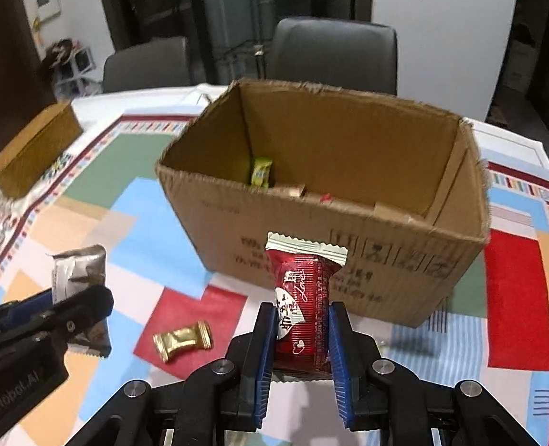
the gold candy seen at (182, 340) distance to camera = 26.2 centimeters
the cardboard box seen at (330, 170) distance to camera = 32.8 centimeters
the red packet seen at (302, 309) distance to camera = 11.0 centimeters
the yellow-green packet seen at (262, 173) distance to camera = 35.2 centimeters
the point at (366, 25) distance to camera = 67.0 centimeters
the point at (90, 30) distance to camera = 140.3 centimeters
